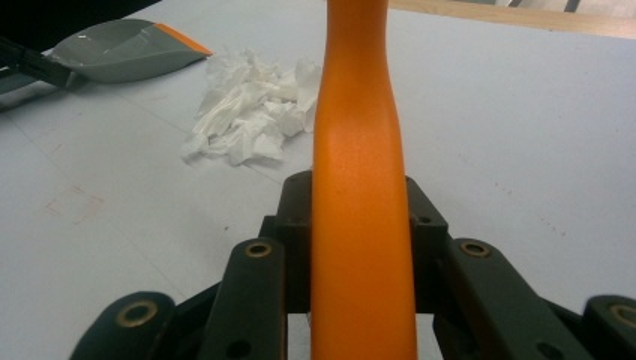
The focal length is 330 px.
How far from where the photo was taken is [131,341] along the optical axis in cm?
5.1

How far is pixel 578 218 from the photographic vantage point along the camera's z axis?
0.183 meters

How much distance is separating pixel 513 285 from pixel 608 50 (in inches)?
13.61

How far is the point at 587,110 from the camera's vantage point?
0.241 metres

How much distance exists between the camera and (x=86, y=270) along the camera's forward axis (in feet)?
0.661

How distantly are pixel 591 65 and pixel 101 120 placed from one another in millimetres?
453

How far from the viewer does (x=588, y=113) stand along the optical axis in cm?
23.8

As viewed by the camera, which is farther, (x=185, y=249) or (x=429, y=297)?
(x=185, y=249)

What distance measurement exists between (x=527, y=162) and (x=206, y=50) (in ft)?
1.167

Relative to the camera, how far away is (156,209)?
0.229 m

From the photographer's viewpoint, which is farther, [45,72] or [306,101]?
[45,72]

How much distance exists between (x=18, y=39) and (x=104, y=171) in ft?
1.342

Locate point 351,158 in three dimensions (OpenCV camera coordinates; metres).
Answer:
(0.008, -0.005, 0.077)

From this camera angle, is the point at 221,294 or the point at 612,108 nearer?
the point at 221,294

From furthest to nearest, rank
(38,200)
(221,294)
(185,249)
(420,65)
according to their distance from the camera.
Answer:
(420,65) → (38,200) → (185,249) → (221,294)

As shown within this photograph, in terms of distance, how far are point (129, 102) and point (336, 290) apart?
1.159ft

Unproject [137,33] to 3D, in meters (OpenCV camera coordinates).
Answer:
(-0.260, -0.210, 0.467)

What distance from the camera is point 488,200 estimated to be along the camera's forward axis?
0.652ft

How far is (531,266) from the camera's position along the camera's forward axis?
0.550ft

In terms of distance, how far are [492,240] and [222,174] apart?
0.185 meters

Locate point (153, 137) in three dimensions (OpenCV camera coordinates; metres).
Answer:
(-0.147, -0.038, 0.291)

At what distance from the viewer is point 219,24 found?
0.455 m

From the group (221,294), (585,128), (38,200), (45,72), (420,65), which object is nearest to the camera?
(221,294)
